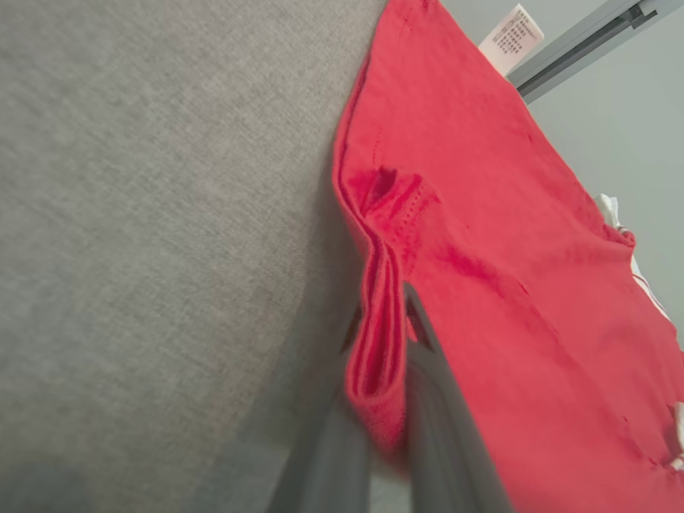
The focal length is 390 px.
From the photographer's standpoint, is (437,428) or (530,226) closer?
(437,428)

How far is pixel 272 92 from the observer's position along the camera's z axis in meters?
0.131

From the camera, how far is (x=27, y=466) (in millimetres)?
73

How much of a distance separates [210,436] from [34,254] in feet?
0.173

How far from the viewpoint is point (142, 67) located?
0.356 feet

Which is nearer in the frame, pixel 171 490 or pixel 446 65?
pixel 171 490

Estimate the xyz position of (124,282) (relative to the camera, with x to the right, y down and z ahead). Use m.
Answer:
(-0.048, 0.006, 0.091)

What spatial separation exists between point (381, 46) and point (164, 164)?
0.391 ft

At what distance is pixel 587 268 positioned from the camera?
8.93 inches

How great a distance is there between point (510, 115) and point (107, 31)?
20.5 cm

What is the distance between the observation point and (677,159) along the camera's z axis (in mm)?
637

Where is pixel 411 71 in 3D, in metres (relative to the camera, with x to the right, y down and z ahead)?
(0.033, -0.088, 0.182)

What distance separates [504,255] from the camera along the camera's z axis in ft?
0.556

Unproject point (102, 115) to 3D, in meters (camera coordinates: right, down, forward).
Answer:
(-0.057, -0.034, 0.099)

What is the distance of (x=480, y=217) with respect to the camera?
17.1 centimetres

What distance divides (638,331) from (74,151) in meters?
0.314

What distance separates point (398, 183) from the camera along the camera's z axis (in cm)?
13.4

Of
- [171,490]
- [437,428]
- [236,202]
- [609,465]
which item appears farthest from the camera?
[609,465]

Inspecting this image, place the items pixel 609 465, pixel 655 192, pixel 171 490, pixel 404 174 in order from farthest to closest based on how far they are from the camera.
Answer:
pixel 655 192
pixel 609 465
pixel 404 174
pixel 171 490

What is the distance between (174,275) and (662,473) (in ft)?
0.874

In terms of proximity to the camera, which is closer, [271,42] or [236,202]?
[236,202]

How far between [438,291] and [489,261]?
34 millimetres

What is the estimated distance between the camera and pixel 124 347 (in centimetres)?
8.7
